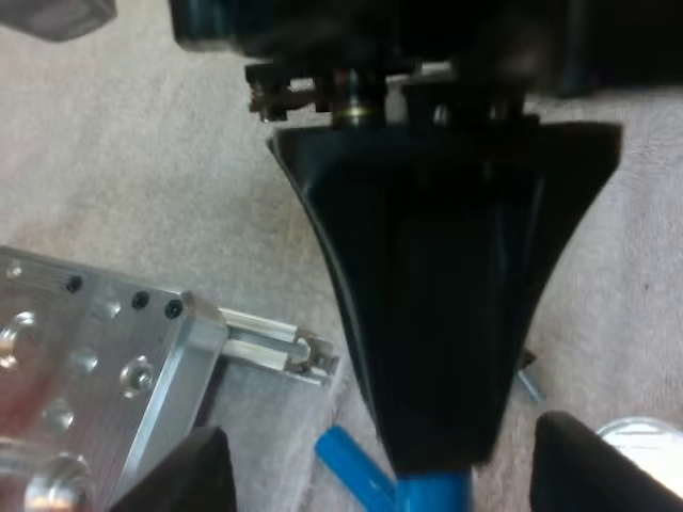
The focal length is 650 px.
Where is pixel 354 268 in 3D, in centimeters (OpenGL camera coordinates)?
(0.0, 0.0, -11.3)

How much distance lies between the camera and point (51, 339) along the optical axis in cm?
34.8

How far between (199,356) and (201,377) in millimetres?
12

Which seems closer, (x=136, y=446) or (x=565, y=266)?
(x=136, y=446)

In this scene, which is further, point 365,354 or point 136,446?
point 136,446

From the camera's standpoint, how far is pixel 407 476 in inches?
5.50

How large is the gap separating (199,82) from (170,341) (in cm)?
22.0

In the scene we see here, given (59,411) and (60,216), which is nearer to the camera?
(59,411)

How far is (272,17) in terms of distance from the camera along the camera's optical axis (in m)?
0.10

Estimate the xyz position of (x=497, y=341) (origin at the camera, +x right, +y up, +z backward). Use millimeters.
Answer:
(26, -14, -121)

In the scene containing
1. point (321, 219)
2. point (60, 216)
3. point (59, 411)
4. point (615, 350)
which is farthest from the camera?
point (60, 216)

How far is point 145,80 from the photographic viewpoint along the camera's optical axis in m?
0.48

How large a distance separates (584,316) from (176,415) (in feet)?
0.68

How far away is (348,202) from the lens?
0.346 feet

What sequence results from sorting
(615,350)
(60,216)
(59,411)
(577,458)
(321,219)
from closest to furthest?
(577,458)
(321,219)
(615,350)
(59,411)
(60,216)

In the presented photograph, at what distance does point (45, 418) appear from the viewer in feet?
1.08

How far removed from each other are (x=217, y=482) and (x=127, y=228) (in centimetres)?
37.0

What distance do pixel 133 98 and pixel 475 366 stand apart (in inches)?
16.76

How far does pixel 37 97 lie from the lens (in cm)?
51.6

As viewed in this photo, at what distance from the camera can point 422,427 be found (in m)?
0.13

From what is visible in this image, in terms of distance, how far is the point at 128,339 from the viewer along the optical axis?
33.1 cm

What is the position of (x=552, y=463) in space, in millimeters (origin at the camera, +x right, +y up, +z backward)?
(28, -28, -93)

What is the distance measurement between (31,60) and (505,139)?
0.54m
